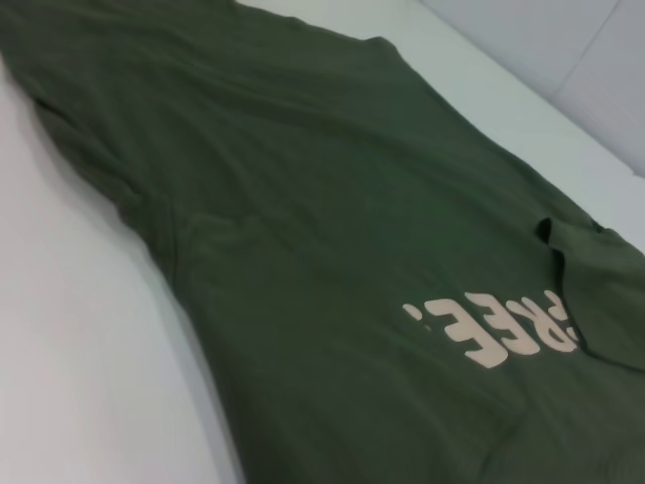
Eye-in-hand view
Which has the larger distance to the camera, point <331, 280> or point <308, 340>? point <331, 280>
Check if point <571, 416> is closer to camera than point <318, 124>. Yes or no? Yes
How far is point <130, 270> from where the picture was taken (centimetres)? 29.4
Estimate depth: point <573, 296>. (in centimetres) 46.5
How much distance separates the camera from point <78, 68> (centimetres)? 42.1
Can you estimate how far point <331, 280> is from point <78, 68> (centimetres)? 23.1
If you stretched a string from point <318, 124> straight to point <308, 340>, how long would it be (centimetres)? 26.8
